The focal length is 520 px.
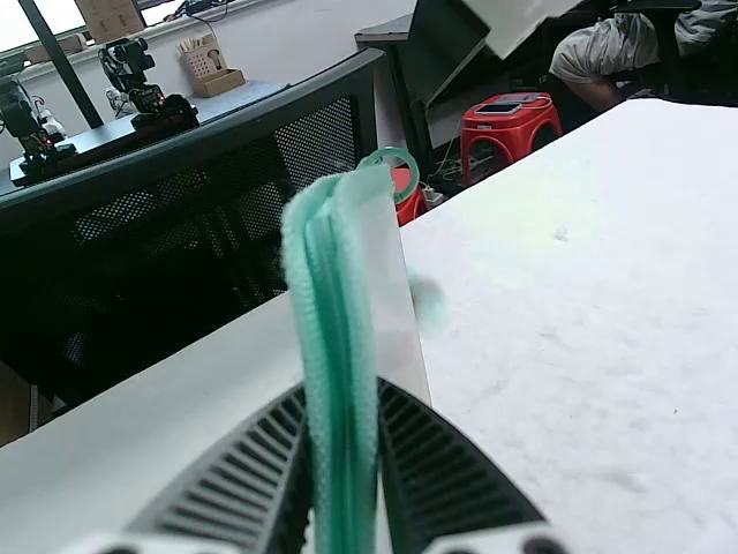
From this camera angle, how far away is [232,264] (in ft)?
1.86

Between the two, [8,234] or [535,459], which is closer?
[535,459]

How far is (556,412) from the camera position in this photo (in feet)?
1.08

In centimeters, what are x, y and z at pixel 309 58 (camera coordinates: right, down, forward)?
(-24.2, -87.8, 207.9)

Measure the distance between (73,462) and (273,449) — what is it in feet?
1.40

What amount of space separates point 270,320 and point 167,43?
161.9 centimetres

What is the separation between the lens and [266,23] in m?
1.96

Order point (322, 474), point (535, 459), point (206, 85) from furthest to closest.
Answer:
point (206, 85)
point (535, 459)
point (322, 474)

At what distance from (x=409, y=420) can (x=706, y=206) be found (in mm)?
441

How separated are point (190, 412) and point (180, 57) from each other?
167.5 centimetres

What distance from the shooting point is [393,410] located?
0.12 metres

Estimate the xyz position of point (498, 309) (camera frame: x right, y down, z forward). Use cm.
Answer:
(10.5, 2.5, 42.6)

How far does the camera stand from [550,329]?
390 mm

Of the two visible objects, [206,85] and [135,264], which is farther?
[206,85]

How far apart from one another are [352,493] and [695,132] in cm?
59.0

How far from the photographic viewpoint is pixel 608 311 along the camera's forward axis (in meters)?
0.39

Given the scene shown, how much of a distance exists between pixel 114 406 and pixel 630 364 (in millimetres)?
432

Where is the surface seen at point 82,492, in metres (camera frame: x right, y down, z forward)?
(-0.224, 0.165, 0.406)

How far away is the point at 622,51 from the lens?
1.39 metres

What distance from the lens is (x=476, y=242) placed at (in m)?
0.52

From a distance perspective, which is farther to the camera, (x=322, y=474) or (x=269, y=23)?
(x=269, y=23)

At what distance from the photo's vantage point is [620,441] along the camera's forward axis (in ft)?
0.99

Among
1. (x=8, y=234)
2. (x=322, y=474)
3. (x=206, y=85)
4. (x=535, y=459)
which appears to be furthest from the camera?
(x=206, y=85)
